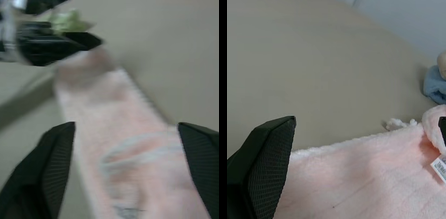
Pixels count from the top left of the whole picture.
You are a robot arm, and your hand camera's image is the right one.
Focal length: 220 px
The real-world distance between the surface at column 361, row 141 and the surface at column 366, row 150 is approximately 0.010 m.
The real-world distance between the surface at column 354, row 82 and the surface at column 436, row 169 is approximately 0.152 m.
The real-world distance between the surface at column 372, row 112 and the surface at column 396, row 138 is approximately 0.056 m.
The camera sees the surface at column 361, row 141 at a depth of 0.194 m.
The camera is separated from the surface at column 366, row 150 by 0.187 m.
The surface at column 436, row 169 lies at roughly 0.199 m from the camera.
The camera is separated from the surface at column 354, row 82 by 0.298 m.
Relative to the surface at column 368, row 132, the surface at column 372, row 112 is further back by 0.035 m.
